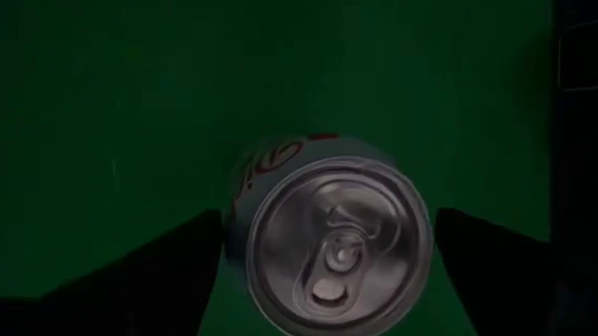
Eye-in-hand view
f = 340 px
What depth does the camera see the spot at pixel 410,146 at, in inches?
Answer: 9.1 inches.
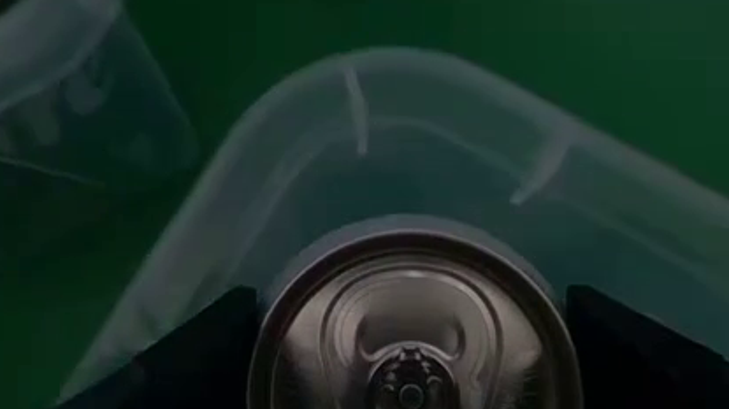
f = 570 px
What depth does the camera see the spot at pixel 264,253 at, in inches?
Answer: 9.6 inches.
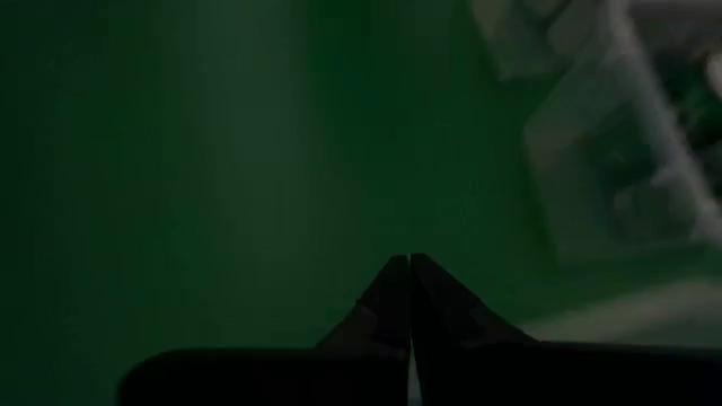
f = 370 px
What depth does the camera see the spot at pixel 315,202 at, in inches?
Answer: 12.4 inches.
